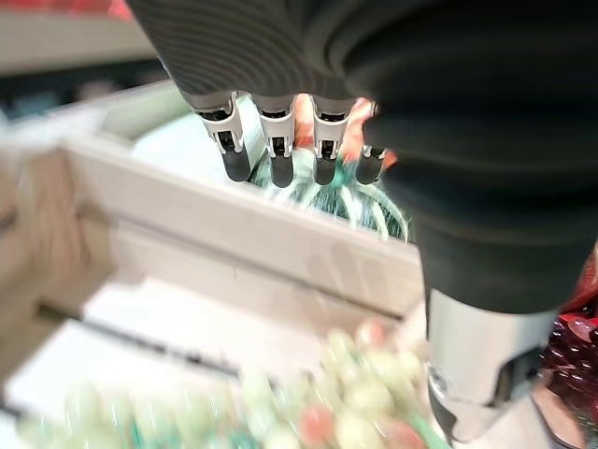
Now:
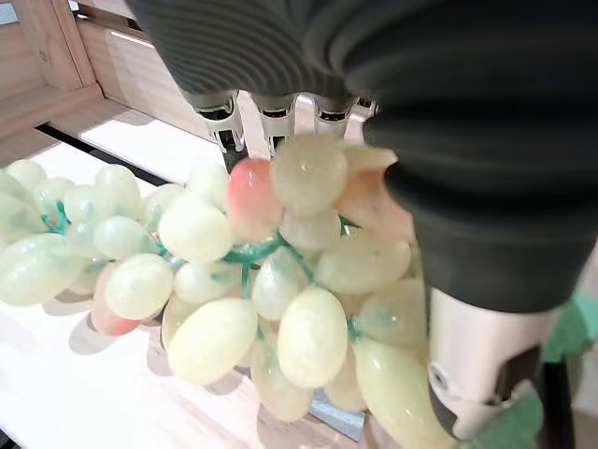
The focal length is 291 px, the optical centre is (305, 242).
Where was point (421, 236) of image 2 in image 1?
on the gripper
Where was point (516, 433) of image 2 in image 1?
out of view
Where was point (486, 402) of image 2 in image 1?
on the gripper
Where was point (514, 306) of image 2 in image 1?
on the gripper
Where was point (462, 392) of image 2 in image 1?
on the gripper
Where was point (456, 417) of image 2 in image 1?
on the gripper
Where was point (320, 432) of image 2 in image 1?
out of view
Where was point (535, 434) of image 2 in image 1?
out of view
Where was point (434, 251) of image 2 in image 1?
on the gripper
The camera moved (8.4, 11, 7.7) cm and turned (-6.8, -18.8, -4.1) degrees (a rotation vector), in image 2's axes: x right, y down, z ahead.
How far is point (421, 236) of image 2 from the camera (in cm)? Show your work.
In image 1: it moves with the camera, so can't triangulate
Depth ≈ 6.3 cm
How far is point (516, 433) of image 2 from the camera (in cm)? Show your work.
In image 1: out of view, so can't triangulate
Depth ≈ 7.7 cm
